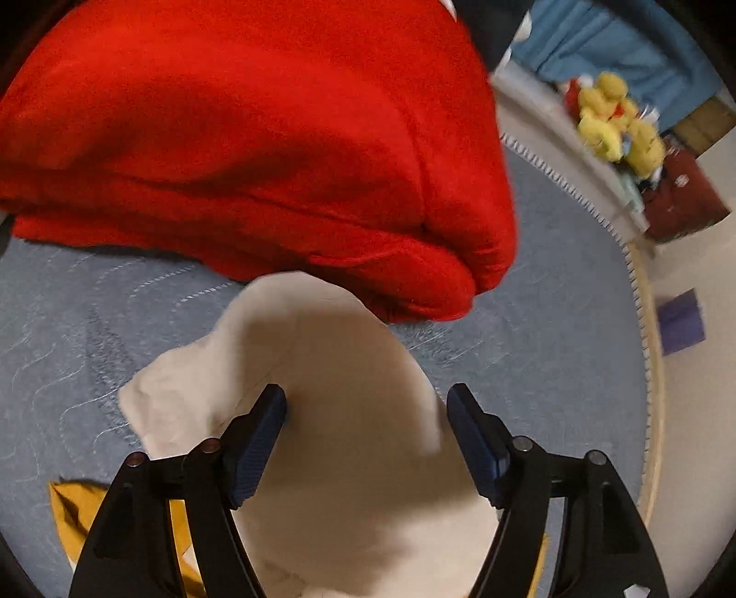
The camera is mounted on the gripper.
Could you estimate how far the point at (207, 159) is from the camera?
8.1 cm
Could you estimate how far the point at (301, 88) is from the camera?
7.2 cm
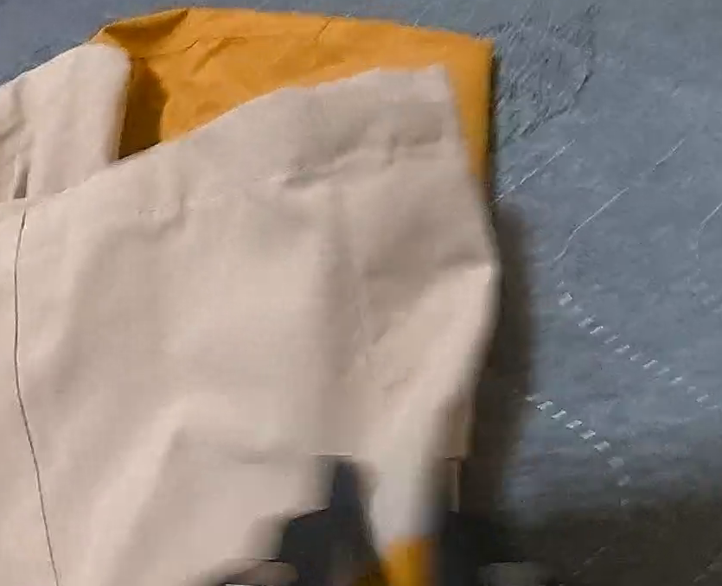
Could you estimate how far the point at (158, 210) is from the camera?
17.4 cm
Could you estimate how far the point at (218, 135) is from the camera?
17.9 cm
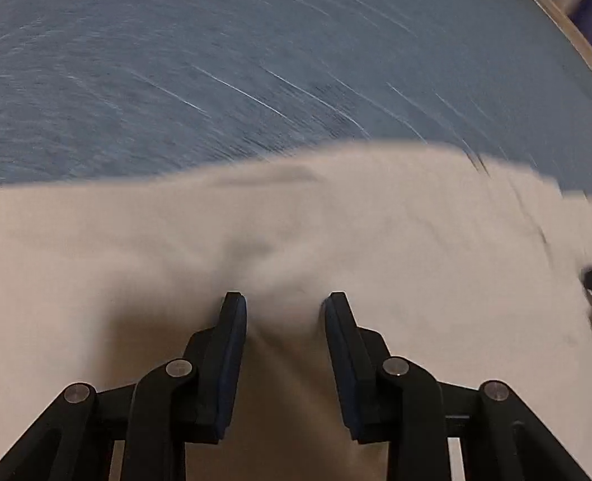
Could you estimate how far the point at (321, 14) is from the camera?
27.8 cm
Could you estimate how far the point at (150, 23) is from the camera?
22.1 cm
